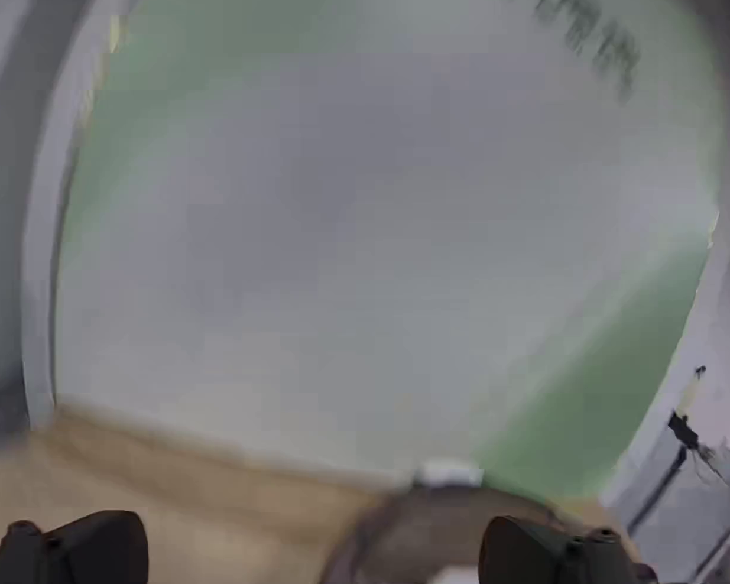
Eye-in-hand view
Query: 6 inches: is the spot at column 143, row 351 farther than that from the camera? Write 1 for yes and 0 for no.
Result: 1
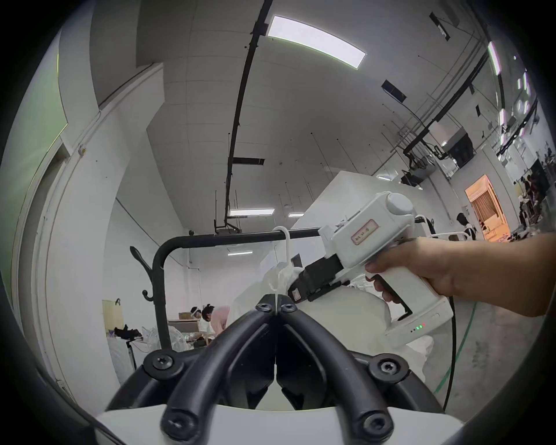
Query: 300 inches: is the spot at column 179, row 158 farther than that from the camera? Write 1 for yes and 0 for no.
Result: 0
